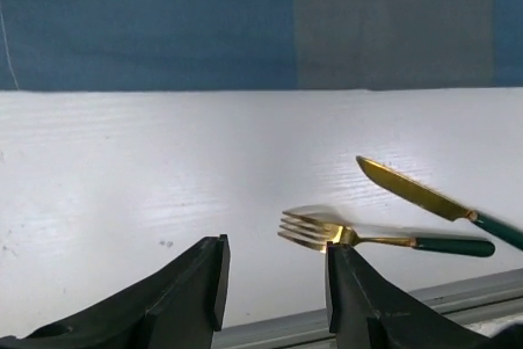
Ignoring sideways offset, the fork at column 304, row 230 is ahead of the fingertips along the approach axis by 11.5 centimeters.
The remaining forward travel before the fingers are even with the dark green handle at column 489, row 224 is 14.5 centimeters.
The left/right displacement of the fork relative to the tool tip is 1.4 centimeters right.
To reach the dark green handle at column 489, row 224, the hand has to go right.
